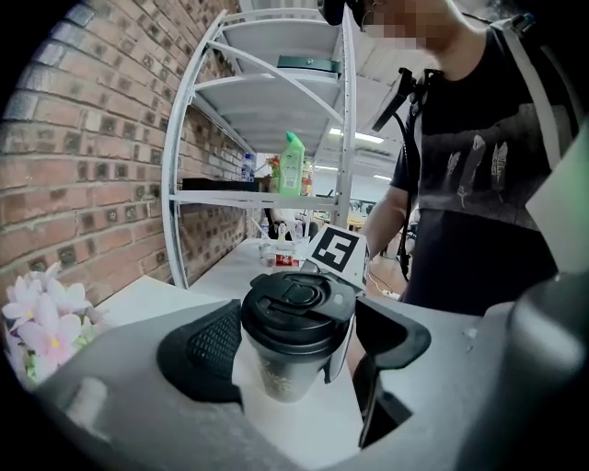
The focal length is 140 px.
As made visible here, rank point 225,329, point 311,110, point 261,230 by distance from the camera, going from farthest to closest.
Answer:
point 261,230 > point 311,110 > point 225,329

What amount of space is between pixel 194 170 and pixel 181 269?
0.449 m

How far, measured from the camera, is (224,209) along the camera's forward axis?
0.878 metres

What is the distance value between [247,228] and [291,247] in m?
0.563

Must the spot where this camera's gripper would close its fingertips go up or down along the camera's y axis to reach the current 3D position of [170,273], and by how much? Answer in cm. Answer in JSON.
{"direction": "down", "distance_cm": 11.6}

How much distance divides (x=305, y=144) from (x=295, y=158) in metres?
0.624

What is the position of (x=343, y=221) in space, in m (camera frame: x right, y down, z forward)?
(0.132, -0.030, 0.377)

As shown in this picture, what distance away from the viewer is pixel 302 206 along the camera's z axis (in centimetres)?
38.1

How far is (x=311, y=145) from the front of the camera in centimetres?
93.8

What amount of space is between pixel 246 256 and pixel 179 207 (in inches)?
22.05

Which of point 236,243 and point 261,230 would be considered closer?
point 236,243

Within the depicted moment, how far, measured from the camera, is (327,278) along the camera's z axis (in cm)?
11.9

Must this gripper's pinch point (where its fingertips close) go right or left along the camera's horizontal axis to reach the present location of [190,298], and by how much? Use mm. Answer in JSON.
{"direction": "left", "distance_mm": 288}

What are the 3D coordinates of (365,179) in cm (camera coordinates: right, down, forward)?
(260.1, -195.6, 474.3)

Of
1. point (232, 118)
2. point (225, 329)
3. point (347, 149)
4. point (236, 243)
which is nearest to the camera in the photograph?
point (225, 329)

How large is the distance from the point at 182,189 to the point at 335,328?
603 mm

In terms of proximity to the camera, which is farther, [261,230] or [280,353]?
[261,230]

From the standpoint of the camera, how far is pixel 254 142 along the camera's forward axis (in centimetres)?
94.1

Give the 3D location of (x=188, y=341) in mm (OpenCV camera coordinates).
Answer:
(-41, 42, 37)

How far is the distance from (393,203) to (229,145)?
3.272 ft

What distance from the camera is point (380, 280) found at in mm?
2042

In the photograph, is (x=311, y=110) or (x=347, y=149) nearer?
(x=347, y=149)

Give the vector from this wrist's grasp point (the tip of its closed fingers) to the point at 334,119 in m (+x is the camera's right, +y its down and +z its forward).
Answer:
(0.099, -0.372, 0.212)

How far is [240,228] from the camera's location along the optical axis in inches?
46.97

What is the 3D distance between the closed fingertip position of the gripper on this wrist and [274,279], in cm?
3.1

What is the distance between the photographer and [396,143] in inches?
109.12

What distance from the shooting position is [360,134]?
100.54 inches
